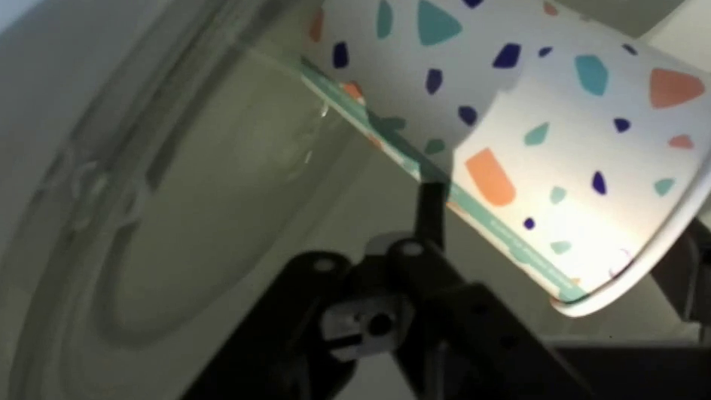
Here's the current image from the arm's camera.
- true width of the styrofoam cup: 67 mm.
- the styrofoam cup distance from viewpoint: 143 mm.
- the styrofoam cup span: 116 mm.
